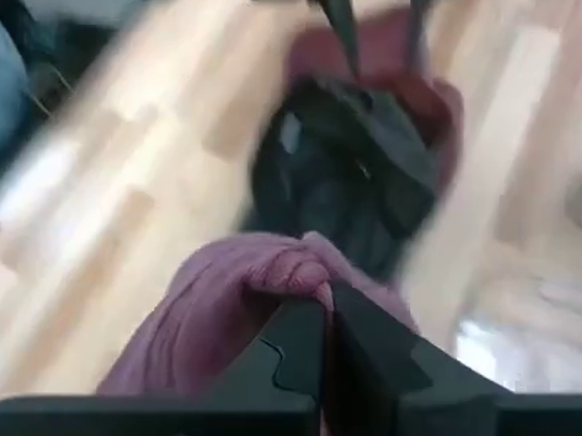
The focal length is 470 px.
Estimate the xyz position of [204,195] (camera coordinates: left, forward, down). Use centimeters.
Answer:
(9.2, 49.5, -2.4)

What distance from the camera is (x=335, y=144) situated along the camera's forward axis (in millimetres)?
474

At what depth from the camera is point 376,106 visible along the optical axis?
0.416m

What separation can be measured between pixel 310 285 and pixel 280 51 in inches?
20.16

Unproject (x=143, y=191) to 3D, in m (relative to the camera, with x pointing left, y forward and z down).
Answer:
(0.159, 0.503, -0.029)

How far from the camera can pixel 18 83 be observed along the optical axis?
0.555 meters

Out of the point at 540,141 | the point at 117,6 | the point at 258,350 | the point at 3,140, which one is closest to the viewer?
the point at 258,350

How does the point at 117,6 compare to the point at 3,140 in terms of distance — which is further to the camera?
the point at 117,6

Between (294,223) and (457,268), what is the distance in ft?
0.514

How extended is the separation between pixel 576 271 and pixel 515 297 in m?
0.061

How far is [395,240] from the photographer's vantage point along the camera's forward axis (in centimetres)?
41.4

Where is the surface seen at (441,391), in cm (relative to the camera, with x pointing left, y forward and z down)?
(-1.7, 5.4, 1.9)

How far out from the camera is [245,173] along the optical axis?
50.1 cm

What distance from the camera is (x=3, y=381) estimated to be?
0.438m

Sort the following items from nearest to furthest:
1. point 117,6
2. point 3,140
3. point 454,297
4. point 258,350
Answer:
point 258,350, point 454,297, point 3,140, point 117,6

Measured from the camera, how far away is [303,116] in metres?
0.471

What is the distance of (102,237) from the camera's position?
486 millimetres

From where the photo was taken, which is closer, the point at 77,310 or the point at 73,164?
the point at 77,310

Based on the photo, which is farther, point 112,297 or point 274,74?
point 274,74

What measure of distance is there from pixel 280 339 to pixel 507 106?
509 mm

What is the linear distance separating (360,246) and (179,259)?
0.583 ft

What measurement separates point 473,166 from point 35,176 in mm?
474

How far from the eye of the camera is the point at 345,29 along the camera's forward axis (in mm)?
302
